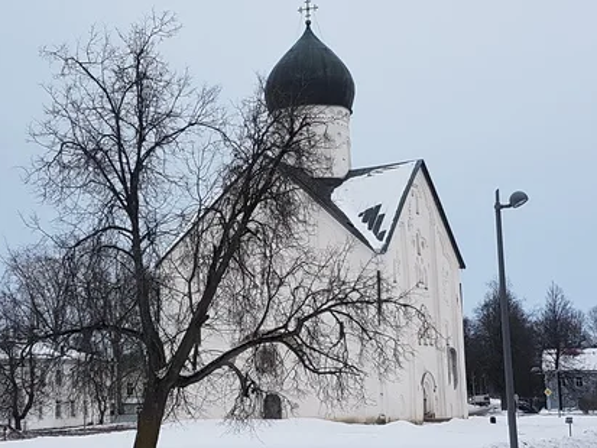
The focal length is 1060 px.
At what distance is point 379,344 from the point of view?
80.4 ft

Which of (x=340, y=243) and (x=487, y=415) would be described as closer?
(x=340, y=243)

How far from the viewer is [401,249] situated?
52.8 m

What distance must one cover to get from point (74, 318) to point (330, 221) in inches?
1115

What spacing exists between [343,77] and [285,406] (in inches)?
694

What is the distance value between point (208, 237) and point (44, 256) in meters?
3.74

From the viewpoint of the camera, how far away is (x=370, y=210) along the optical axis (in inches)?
2085

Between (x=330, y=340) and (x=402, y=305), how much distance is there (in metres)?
2.57

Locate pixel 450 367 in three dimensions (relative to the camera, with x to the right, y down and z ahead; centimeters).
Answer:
(827, 784, 5791)

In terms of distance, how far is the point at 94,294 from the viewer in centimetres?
2265

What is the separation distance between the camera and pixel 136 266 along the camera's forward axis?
895 inches

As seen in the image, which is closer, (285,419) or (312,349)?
(312,349)

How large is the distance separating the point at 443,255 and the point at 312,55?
45.9ft

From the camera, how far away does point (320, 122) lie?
24.3 meters

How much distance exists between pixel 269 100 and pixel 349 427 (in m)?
23.1

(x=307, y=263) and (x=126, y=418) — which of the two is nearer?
(x=307, y=263)

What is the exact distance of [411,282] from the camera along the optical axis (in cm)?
5387

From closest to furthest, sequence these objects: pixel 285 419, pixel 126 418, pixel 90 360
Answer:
pixel 90 360, pixel 285 419, pixel 126 418

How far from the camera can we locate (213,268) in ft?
76.5

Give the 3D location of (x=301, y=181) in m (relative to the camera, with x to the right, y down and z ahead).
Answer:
(0.06, -0.95, 23.46)

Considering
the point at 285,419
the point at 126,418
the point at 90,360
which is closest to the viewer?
the point at 90,360

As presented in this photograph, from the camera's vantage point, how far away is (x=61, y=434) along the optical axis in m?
46.9

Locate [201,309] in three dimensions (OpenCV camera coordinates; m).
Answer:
(-2.15, 1.91, 23.42)
